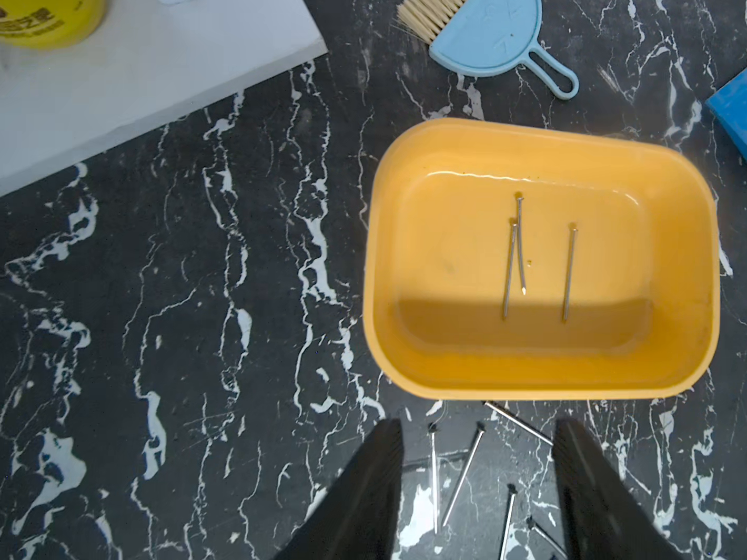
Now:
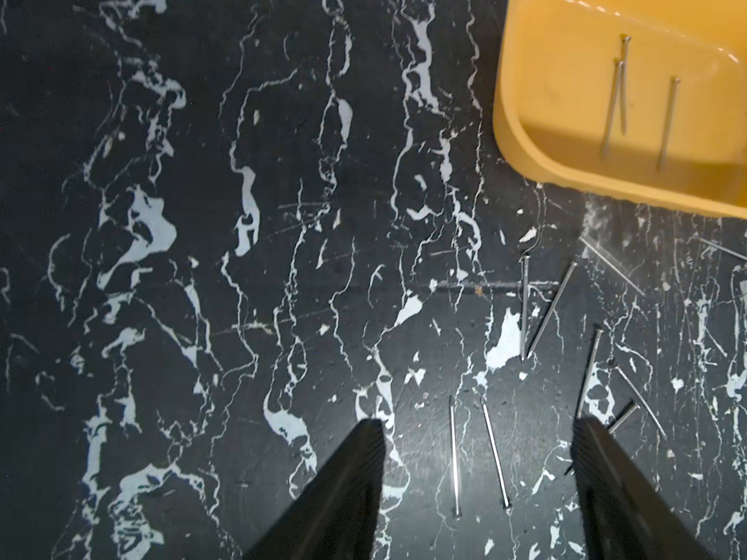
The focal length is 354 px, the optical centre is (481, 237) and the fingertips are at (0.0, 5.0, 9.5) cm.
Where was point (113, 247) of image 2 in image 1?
[26, 493]
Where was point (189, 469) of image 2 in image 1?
out of view
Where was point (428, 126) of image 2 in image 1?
[327, 319]
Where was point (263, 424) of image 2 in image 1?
out of view
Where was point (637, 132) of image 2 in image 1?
[538, 287]
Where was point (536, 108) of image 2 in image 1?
[434, 283]
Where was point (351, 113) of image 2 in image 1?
[250, 320]
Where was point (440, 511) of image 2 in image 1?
out of view
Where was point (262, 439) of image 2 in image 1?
out of view
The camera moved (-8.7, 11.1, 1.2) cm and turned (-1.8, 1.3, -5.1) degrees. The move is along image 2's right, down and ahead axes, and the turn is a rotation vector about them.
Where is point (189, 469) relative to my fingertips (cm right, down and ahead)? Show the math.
Same point in image 1: out of view, so can't triangulate
Depth ≈ 20.9 cm
Right of the camera ≈ -17.3 cm
Down from the camera ≈ 12.9 cm
Offset = (right, down, depth) − fingertips = (-17.3, 12.9, 20.9) − (0.0, 5.0, 9.5) = (-17.3, 7.9, 11.4) cm
If I closed now, would that point be between the fingertips? no
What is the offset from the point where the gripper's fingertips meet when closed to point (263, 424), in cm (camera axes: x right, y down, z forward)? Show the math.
Same point in image 1: out of view, so can't triangulate
Depth ≈ 21.8 cm
Right of the camera ≈ -13.5 cm
Down from the camera ≈ 10.8 cm
Offset = (right, down, depth) − fingertips = (-13.5, 10.8, 21.8) − (0.0, 5.0, 9.5) = (-13.5, 5.8, 12.3) cm
If I closed now, would that point be between the fingertips? no
